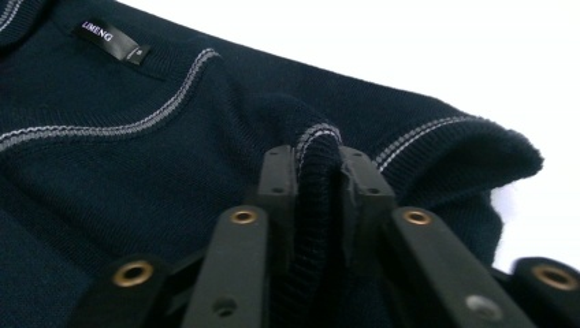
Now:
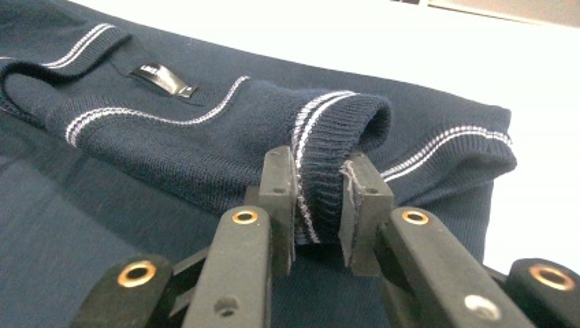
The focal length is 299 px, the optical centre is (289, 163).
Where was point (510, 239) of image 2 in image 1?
[537, 122]
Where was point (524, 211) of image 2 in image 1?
[549, 105]
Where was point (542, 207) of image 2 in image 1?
[565, 103]
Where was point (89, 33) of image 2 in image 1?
out of view
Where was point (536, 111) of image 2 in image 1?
[563, 40]
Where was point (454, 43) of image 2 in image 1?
out of view
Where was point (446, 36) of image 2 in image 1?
out of view
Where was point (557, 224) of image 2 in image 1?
[577, 115]
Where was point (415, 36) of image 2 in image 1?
out of view
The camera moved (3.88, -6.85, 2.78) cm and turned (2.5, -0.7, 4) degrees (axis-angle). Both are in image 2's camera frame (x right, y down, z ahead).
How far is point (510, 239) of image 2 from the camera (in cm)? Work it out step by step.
Same point in image 1: (537, 122)
Lens distortion: small
With the camera's turn undone = (537, 122) rotated by (-2.5, 0.7, -4) degrees = (539, 118)
Disparity in y = 118 - 239 = -121 px
Pixels from centre = 118 - 163 = -45 px
Depth = (focal length * move down - pixels from centre * move ahead) / disparity = (299 * (-6.85) - (-45) * 2.78) / (-121) = (-2048.15 - (-125.1)) / (-121) = -1923.05 / (-121) = 15.9 cm
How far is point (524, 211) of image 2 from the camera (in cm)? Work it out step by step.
Same point in image 1: (549, 105)
Lens distortion: small
With the camera's turn undone = (549, 105) rotated by (-2.5, 0.7, -4) degrees = (549, 100)
Disparity in y = 100 - 211 = -111 px
Pixels from centre = 100 - 163 = -63 px
Depth = (focal length * move down - pixels from centre * move ahead) / disparity = (299 * (-6.85) - (-63) * 2.78) / (-111) = (-2048.15 - (-175.14)) / (-111) = -1873.01 / (-111) = 16.9 cm
